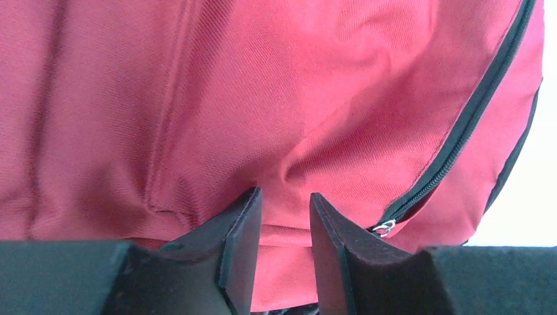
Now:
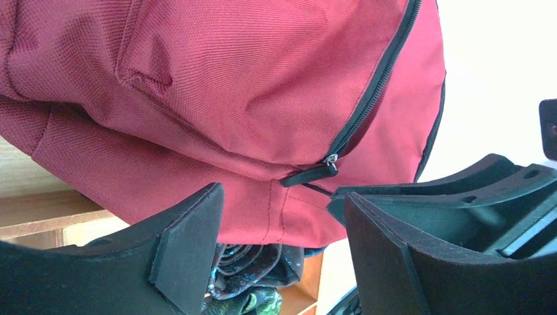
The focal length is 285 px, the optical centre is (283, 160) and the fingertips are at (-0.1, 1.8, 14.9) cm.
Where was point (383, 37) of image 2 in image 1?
[463, 85]
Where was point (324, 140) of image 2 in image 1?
[378, 206]
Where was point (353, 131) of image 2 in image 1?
[413, 197]
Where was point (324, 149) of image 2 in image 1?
[378, 214]
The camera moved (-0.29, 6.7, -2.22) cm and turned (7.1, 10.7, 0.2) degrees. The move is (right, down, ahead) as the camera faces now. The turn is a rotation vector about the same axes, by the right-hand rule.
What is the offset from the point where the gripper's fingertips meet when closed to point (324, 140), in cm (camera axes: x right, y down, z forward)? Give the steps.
Same point in image 1: (378, 206)
Lens distortion: small
Without the rotation = (378, 206) rotated by (-7.1, -10.7, -0.2) degrees = (324, 240)
Parallax in y = 240 - 140 = 100 px
Pixels from centre = 240 - 160 = 80 px
Depth = (focal length * move down - pixels from centre * move ahead) / parallax = (285 * 6.7 - 80 * (-2.22)) / 100 = (1909.5 - (-177.6)) / 100 = 2087.1 / 100 = 20.9 cm
Right of the camera = (x - centre x) * depth / focal length = (324 - 283) * 20.9 / 285 = 3.0 cm
Down from the camera = (y - centre y) * depth / focal length = (140 - 160) * 20.9 / 285 = -1.5 cm
Offset = (right, down, depth) - fingertips = (3.0, -1.5, 20.9) - (-0.1, 1.8, 14.9) = (3.1, -3.3, 6.0) cm
Is that point where the fingertips would close? no
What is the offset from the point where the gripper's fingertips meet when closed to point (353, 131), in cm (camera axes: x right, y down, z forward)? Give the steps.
Same point in image 1: (413, 197)
Lens distortion: small
Without the rotation = (413, 197) rotated by (-7.1, -10.7, -0.2) degrees = (355, 230)
Parallax in y = 230 - 131 = 99 px
Pixels from centre = 230 - 160 = 70 px
Depth = (focal length * move down - pixels from centre * move ahead) / parallax = (285 * 6.7 - 70 * (-2.22)) / 99 = (1909.5 - (-155.4)) / 99 = 2064.9 / 99 = 20.9 cm
Right of the camera = (x - centre x) * depth / focal length = (353 - 283) * 20.9 / 285 = 5.1 cm
Down from the camera = (y - centre y) * depth / focal length = (131 - 160) * 20.9 / 285 = -2.1 cm
Offset = (right, down, depth) - fingertips = (5.1, -2.1, 20.9) - (-0.1, 1.8, 14.9) = (5.2, -3.9, 6.0) cm
Is that point where the fingertips would close? no
